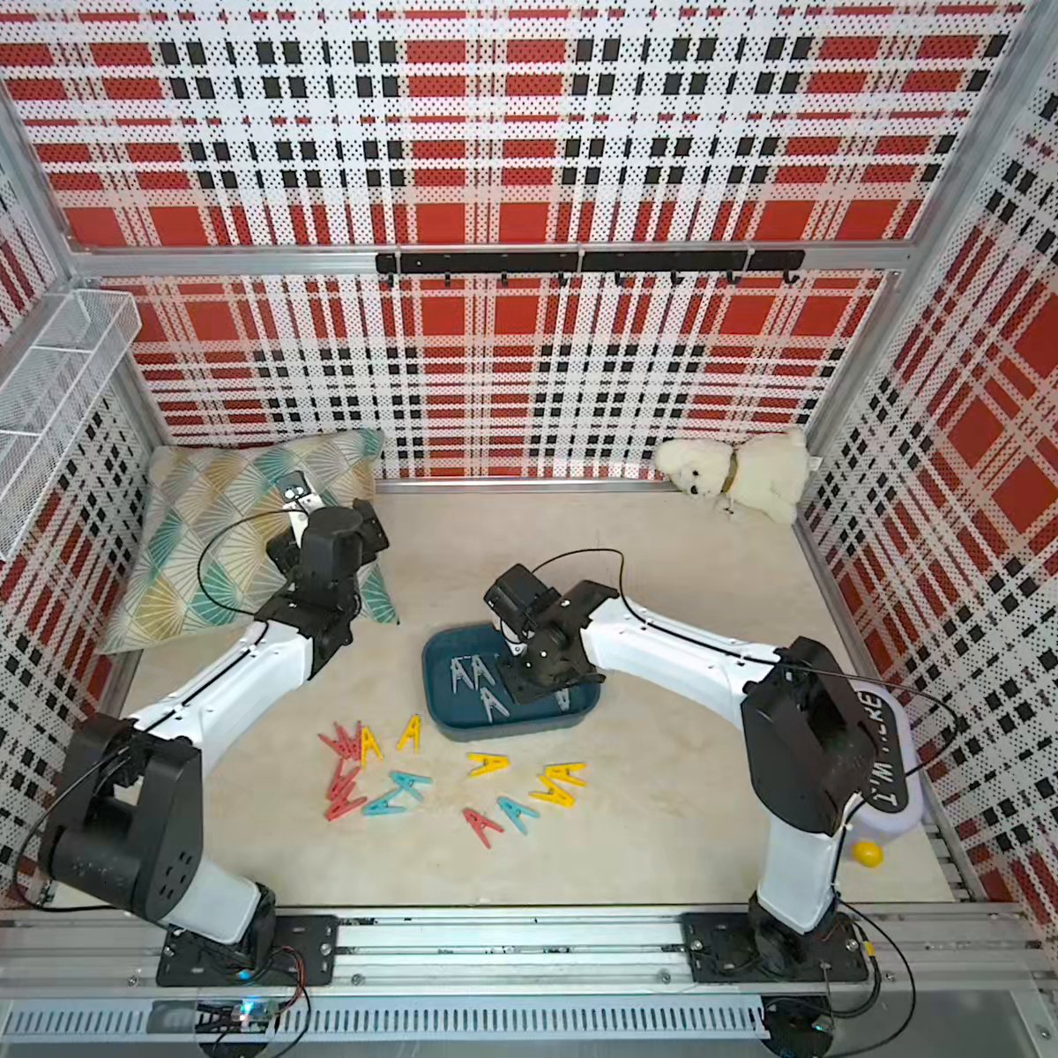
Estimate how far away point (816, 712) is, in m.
0.536
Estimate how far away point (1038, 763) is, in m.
0.757
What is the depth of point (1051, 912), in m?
0.741
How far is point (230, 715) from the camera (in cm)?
51.5
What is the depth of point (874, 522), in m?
1.053
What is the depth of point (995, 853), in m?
0.818
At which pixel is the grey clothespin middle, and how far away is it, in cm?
(492, 704), 94.4 cm
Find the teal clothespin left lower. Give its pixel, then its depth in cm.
(381, 807), 85.3 cm
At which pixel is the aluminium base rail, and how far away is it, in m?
(918, 989), 0.663 m
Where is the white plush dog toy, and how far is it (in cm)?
(766, 475), 116.0 cm
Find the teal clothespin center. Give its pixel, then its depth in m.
(514, 810), 0.849 m
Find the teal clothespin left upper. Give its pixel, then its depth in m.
(406, 780), 0.876 m
